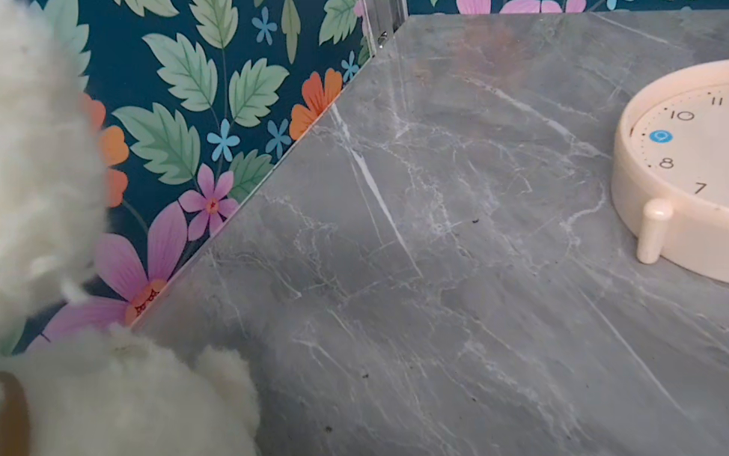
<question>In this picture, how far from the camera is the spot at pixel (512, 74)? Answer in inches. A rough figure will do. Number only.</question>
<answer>16</answer>
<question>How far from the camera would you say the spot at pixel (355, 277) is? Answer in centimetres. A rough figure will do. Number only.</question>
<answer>28</answer>
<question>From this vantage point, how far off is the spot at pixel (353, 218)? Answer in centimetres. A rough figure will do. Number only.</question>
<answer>32</answer>
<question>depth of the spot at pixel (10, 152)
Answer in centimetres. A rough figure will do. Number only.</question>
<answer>6</answer>
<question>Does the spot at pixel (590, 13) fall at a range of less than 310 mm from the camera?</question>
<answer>no</answer>
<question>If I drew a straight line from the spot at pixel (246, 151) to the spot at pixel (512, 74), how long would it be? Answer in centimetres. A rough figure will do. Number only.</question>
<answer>23</answer>
